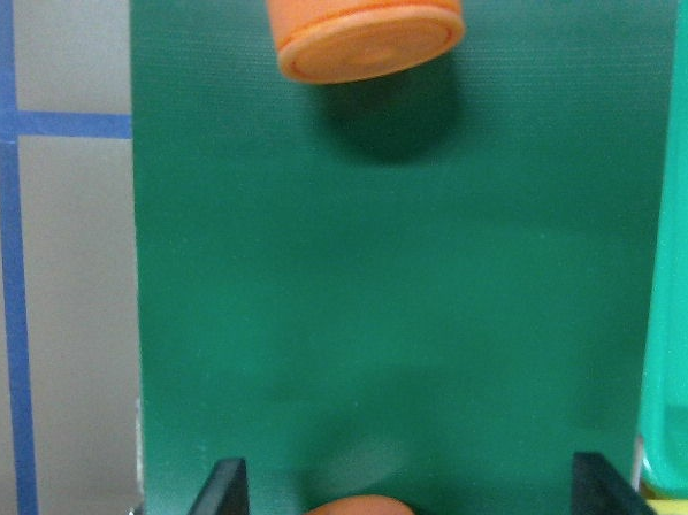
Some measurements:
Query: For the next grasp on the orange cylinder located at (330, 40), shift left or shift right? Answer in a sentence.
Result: From the hand's current position, the orange cylinder located at (330, 40) is to the left.
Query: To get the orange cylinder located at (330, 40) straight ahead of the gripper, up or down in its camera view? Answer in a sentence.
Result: As shown by the wrist cam, the gripper reaches the orange cylinder located at (330, 40) in aim by moving up.
